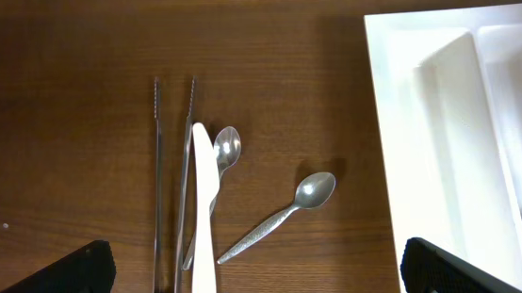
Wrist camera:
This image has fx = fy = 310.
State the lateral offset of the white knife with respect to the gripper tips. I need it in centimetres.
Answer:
Close to 5.1 centimetres to the left.
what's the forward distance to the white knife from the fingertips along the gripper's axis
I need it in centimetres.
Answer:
Roughly 18.7 centimetres ahead of the tips.
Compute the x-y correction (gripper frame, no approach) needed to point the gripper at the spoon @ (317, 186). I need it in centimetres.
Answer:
Shift 5.2 centimetres to the right and 8.1 centimetres down.
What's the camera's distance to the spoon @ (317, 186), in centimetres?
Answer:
Its depth is about 27.9 centimetres.
